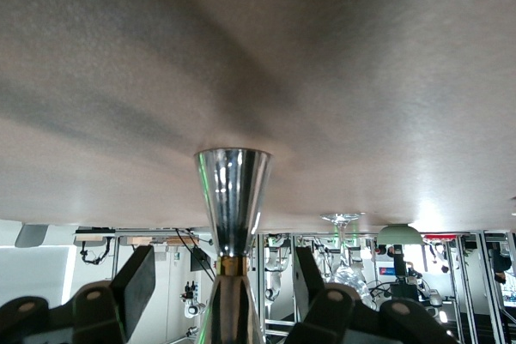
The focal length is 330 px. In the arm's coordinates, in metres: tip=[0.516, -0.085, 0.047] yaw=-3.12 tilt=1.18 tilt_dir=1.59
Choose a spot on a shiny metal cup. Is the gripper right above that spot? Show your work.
Shiny metal cup: pixel (234, 174)
Spot straight below the gripper: (222, 164)
Offset right in the picture ~ 0.006 m
Offset up in the picture ~ 0.023 m, after correcting for the viewing angle (in raw pixels, the point is below the landing spot)
Picture right, in the arm's axes = (cos(yaw), sin(yaw)) = (cos(-3.12), sin(-3.12)) = (-1.000, -0.022)
Picture up, in the arm's axes = (-sin(yaw), cos(yaw)) = (0.022, -1.000)
Move = offset right * picture right + offset up * picture up = 0.006 * (-1.000, -0.022) + 0.023 * (0.022, -1.000) = (-0.005, -0.023) m
New position = tip + move = (0.516, -0.085) + (-0.005, -0.023) = (0.511, -0.108) m
Length of the move = sqrt((-0.005)**2 + (-0.023)**2) = 0.024 m
Lined up (within 0.02 m)? 0.024 >= 0.02, so no
